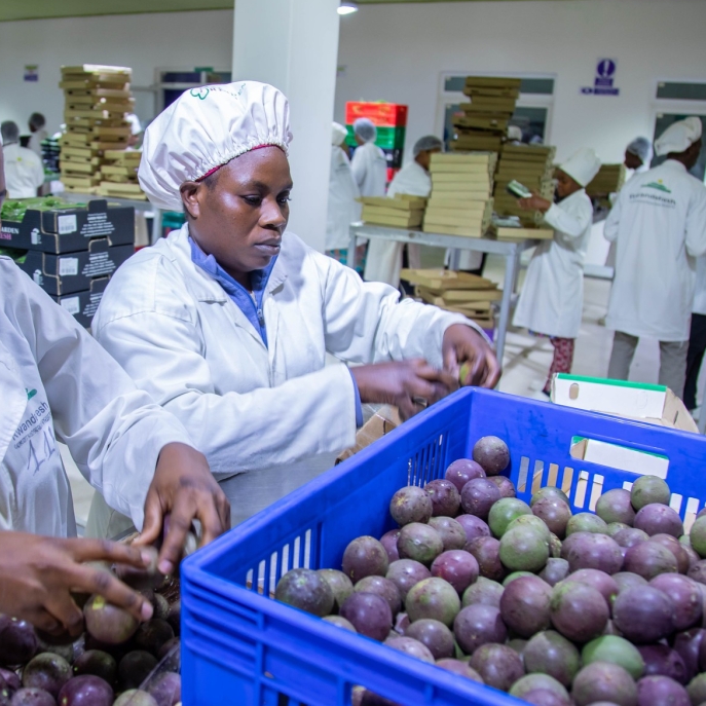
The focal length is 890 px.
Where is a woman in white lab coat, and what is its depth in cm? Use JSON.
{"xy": [263, 307], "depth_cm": 161.7}
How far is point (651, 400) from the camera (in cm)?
178.8
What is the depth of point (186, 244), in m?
1.598
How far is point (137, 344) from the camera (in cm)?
145.9
